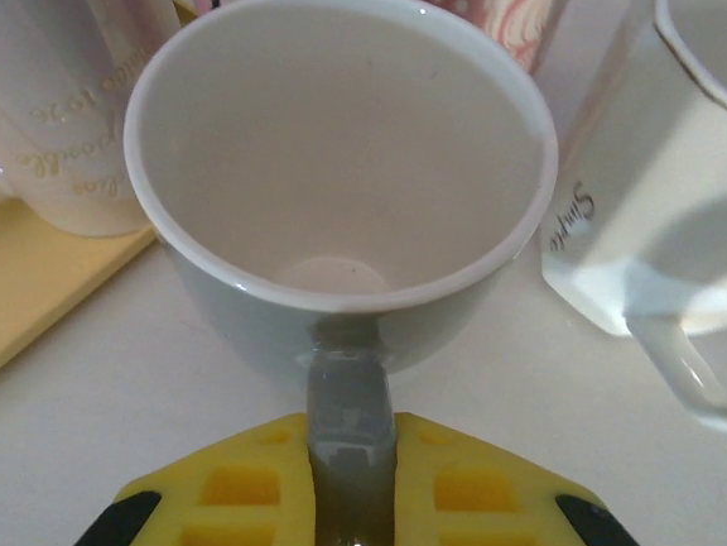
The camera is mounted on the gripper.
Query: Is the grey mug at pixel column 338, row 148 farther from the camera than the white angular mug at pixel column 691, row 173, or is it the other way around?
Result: grey mug
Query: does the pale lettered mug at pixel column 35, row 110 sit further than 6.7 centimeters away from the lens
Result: Yes.
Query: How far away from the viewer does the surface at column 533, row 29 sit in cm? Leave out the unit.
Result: 15.3
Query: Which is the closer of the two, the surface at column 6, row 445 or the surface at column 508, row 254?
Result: surface at column 508, row 254
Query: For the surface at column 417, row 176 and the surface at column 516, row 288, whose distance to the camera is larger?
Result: surface at column 516, row 288
